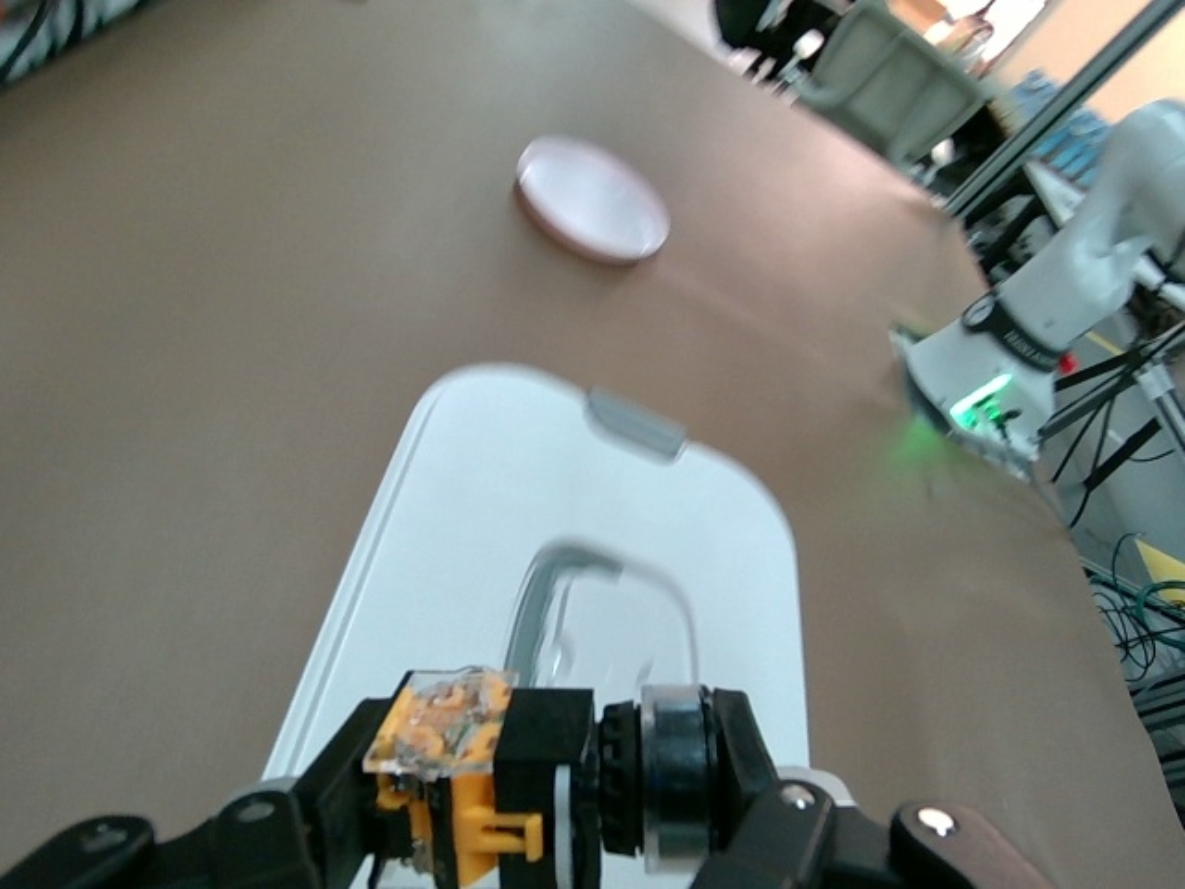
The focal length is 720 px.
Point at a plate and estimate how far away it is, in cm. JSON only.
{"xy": [582, 193], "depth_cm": 83.5}
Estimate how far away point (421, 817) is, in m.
0.123
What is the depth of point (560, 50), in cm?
106.7
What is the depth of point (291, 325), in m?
0.550
